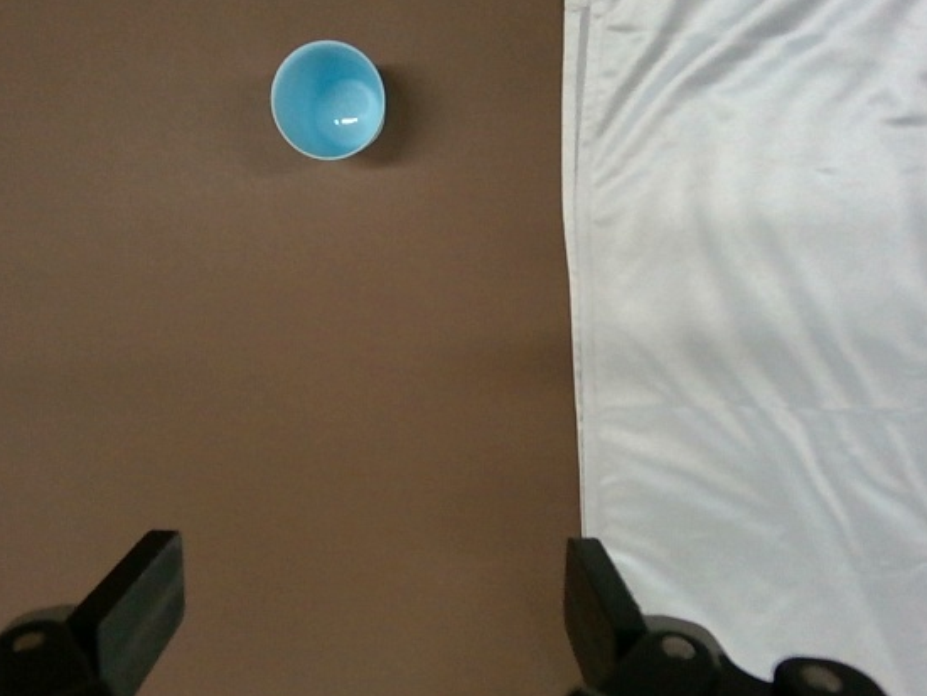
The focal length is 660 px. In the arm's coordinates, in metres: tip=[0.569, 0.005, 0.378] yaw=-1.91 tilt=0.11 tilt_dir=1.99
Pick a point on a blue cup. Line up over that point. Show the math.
Blue cup: pixel (327, 98)
Going straight down, the gripper lands at: (442, 319)
Error right in the image ≈ -0.085 m
Error up in the image ≈ 0.175 m
Image right, in the arm's axes = (cos(yaw), sin(yaw)) = (cos(-1.91), sin(-1.91)) = (-0.333, -0.943)
Image up, in the arm's axes = (-sin(yaw), cos(yaw)) = (0.943, -0.333)
Move = error right · image right + error up · image up = -0.085 · (-0.333, -0.943) + 0.175 · (0.943, -0.333) = (0.193, 0.022) m
Target = tip + move = (0.569, 0.005) + (0.193, 0.022) = (0.762, 0.027) m
Length of the move = √(0.193² + 0.022²) = 0.194 m
Already lined up (within 0.02 m)? 0.194 ≥ 0.02, so no
